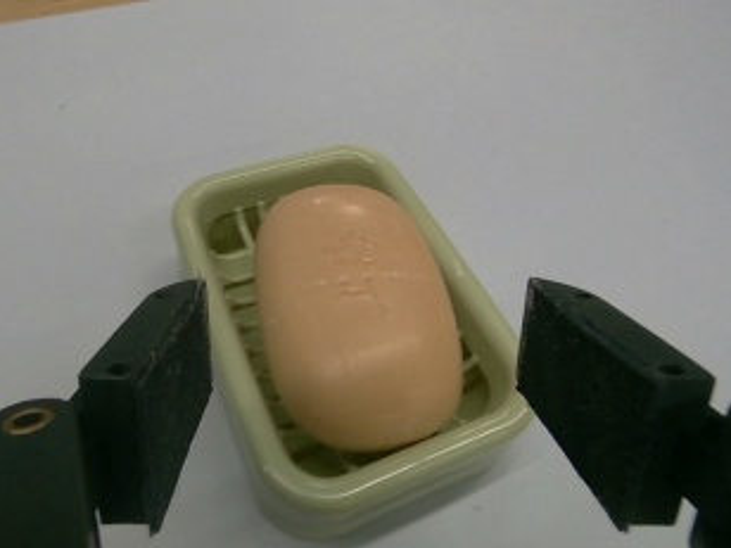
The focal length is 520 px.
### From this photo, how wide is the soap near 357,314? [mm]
56 mm

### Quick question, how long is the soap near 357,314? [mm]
85 mm

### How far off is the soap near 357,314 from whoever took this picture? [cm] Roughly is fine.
14 cm

